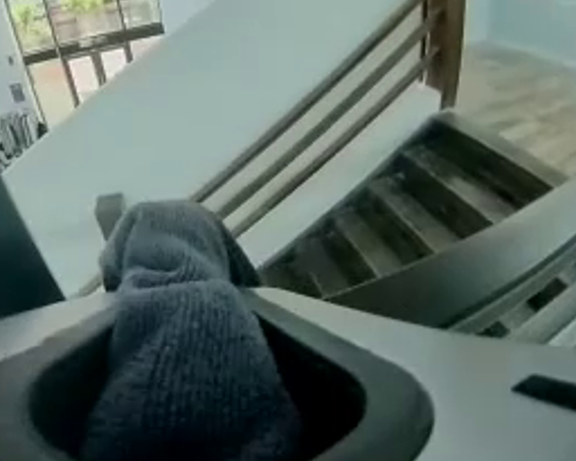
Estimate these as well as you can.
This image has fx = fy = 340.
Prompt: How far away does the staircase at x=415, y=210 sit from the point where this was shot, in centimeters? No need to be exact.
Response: 183 centimeters

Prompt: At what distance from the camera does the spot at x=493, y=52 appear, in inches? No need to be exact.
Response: 112 inches

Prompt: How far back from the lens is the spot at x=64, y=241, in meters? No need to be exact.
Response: 1.72 meters

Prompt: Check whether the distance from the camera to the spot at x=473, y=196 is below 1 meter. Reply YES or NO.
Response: NO

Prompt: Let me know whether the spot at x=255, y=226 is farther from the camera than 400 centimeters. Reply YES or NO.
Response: NO

